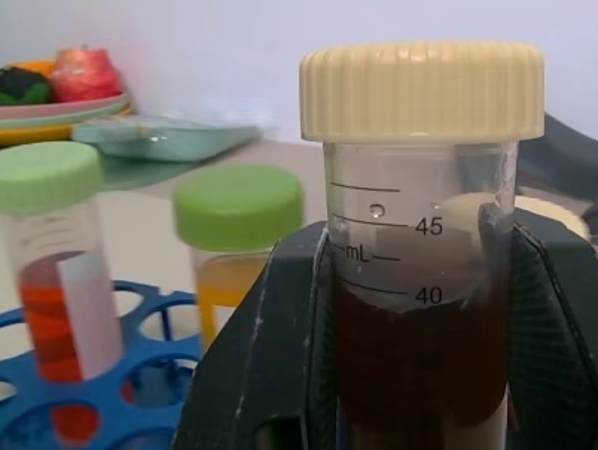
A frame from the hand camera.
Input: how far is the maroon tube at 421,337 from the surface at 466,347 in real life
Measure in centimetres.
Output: 0.6 centimetres
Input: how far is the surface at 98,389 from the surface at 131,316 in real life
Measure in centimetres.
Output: 3.7 centimetres
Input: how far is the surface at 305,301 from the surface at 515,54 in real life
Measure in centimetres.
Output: 3.9 centimetres
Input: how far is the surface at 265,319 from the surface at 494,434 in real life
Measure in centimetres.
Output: 4.2 centimetres
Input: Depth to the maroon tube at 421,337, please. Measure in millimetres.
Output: 77 millimetres
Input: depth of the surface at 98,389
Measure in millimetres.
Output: 189 millimetres
